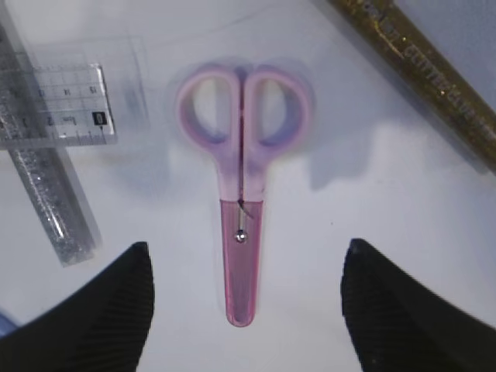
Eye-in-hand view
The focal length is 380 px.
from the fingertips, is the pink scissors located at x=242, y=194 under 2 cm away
No.
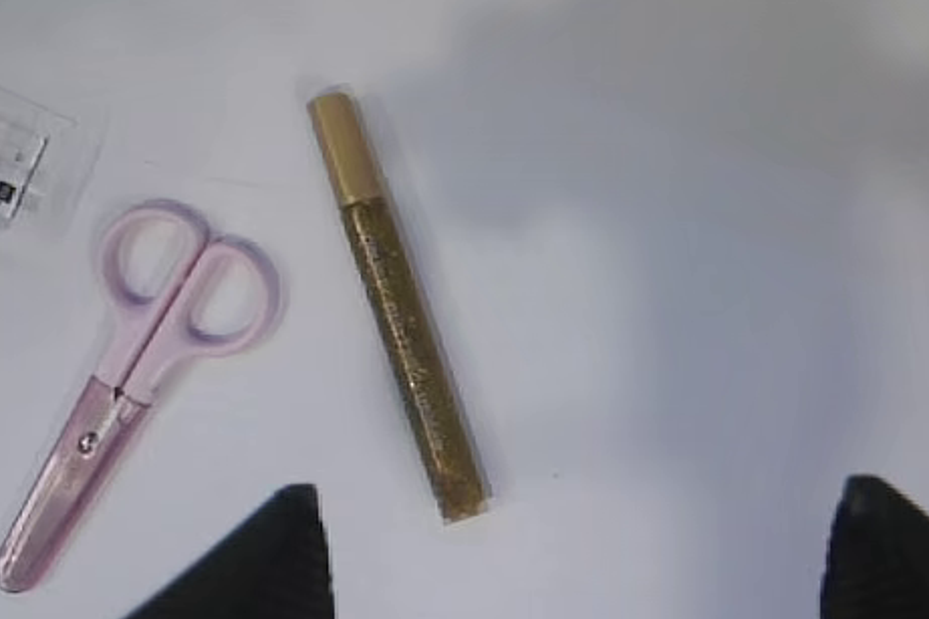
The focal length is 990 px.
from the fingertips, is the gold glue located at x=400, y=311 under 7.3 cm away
No.
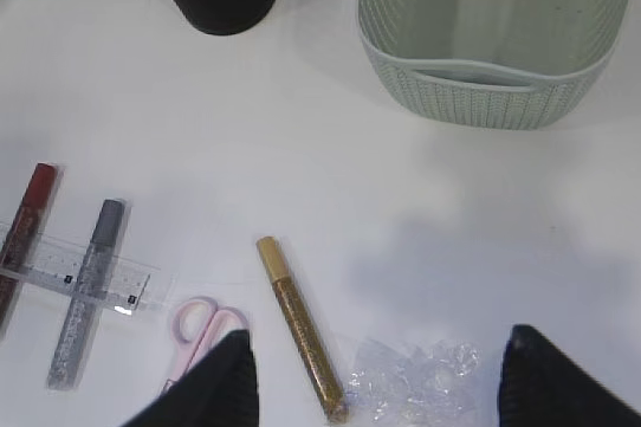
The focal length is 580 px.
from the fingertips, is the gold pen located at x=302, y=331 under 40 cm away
Yes.
